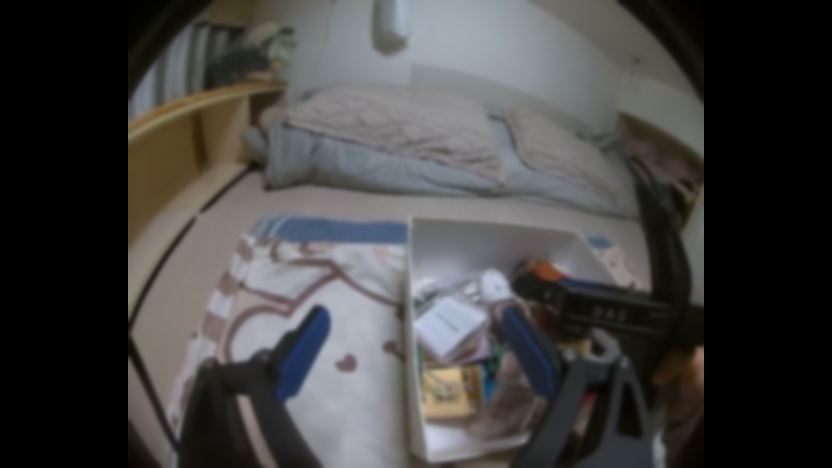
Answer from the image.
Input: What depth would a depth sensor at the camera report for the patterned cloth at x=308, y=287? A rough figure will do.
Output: ~293 millimetres
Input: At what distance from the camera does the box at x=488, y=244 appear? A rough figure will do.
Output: ~318 millimetres
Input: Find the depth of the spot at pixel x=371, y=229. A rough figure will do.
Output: ~410 millimetres
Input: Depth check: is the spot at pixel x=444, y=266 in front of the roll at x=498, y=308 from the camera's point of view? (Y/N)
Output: N
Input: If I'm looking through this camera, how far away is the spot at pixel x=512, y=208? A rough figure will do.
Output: ~636 millimetres
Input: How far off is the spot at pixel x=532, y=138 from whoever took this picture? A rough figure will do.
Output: ~710 millimetres
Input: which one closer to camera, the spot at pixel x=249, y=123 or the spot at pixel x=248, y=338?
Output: the spot at pixel x=248, y=338
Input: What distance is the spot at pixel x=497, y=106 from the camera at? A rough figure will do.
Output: ~862 millimetres
